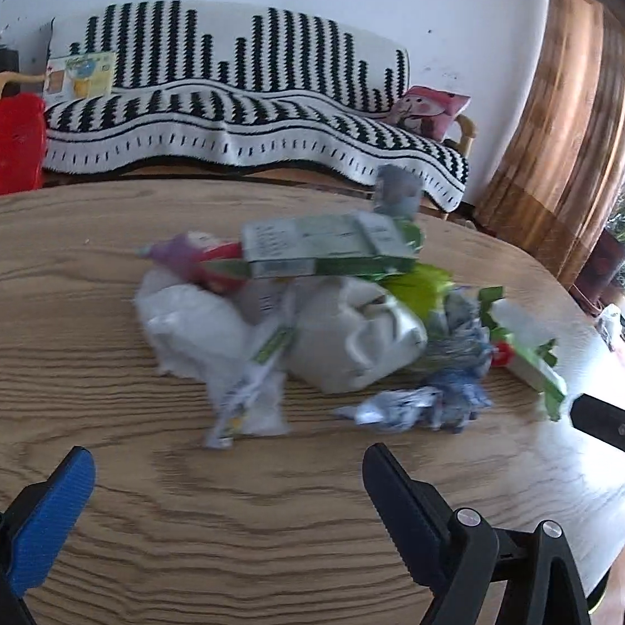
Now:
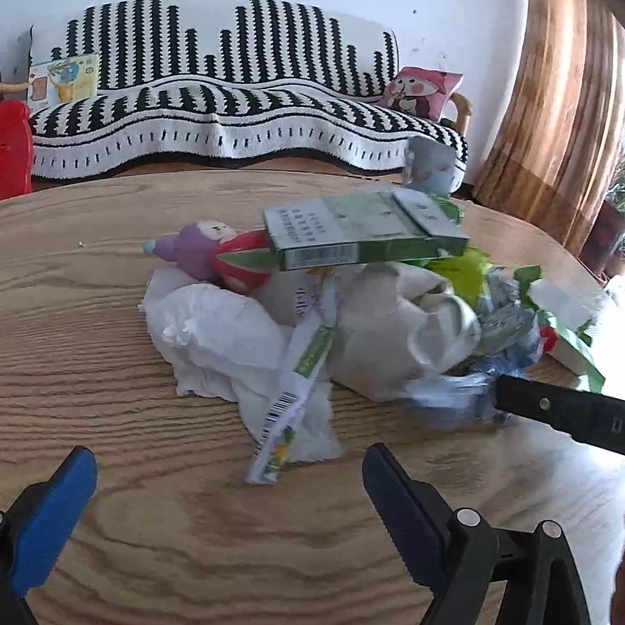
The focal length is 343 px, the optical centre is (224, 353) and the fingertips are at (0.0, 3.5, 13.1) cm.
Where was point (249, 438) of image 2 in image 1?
[212, 412]
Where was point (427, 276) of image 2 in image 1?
[371, 289]
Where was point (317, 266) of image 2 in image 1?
[279, 276]
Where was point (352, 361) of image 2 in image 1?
[302, 356]
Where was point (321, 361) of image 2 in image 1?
[276, 354]
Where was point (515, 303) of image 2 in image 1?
[474, 320]
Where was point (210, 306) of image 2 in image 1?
[190, 304]
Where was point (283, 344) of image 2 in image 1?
[246, 338]
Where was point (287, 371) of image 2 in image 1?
[246, 360]
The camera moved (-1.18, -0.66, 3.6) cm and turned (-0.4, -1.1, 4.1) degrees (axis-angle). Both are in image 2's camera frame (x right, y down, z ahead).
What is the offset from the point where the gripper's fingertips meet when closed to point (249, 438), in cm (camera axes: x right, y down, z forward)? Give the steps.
In image 1: (212, 412)
Lens distortion: small
Without the rotation = (212, 412) rotated by (0.4, 1.1, -4.1) degrees = (223, 410)
Parallax in y = 410 - 438 = -28 px
Pixels from centre = 410 - 353 = 57 px
Depth = (focal length × move down - pixels from centre × move ahead) / parallax = (343 × (-0.66) - 57 × 3.6) / (-28) = (-226.38 - 205.2) / (-28) = -431.58 / (-28) = 15.4 cm
Right of the camera = (x - centre x) × depth / focal length = (249 - 224) × 15.4 / 343 = 1.1 cm
Down from the camera = (y - centre y) × depth / focal length = (438 - 353) × 15.4 / 343 = 3.8 cm
Offset = (right, down, depth) - fingertips = (1.1, 3.8, 15.4) - (0.0, 3.5, 13.1) = (1.1, 0.3, 2.3) cm
Between the fingers? no
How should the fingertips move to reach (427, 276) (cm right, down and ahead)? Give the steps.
In image 1: (371, 289)
Lens distortion: too large to triangulate
Depth ≈ 13.1 cm
Right of the camera ≈ 9.1 cm
Down from the camera ≈ -3.4 cm
Offset = (right, down, depth) - fingertips = (9.1, -3.4, 13.1) - (0.0, 3.5, 13.1) = (9.1, -6.9, 0.0) cm
Between the fingers? no
